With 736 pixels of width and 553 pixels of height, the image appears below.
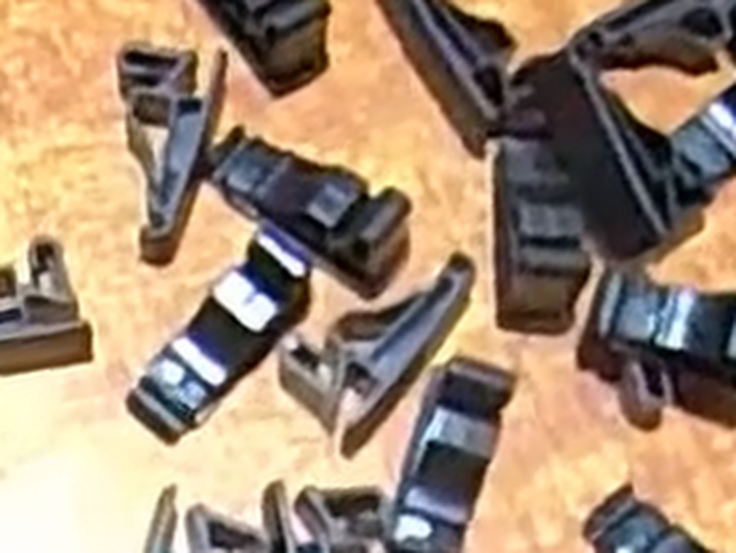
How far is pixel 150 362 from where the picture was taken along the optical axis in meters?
0.263

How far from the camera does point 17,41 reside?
27.9cm

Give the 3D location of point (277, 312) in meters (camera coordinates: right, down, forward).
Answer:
(-0.012, 0.005, 0.264)

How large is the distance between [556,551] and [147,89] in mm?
86

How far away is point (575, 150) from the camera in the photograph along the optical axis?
10.89 inches

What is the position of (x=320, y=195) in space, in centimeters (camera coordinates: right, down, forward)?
(-0.7, -1.1, 26.6)

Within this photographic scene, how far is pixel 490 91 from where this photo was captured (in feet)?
0.927

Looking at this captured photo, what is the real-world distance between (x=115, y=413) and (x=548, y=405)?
6.1 centimetres

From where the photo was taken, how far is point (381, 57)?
0.944 feet

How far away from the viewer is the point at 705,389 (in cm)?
27.3

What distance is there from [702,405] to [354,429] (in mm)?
49

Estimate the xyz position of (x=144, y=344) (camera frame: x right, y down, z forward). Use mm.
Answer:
(-31, 9, 265)

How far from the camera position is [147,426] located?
0.262 m

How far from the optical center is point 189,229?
0.273m

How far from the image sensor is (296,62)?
10.98 inches
